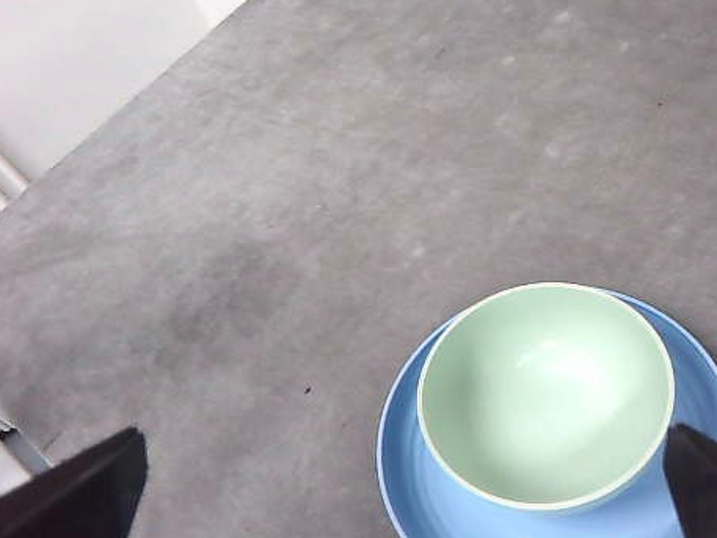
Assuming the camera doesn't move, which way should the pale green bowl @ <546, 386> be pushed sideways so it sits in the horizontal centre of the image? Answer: left
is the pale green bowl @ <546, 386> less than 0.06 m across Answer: no
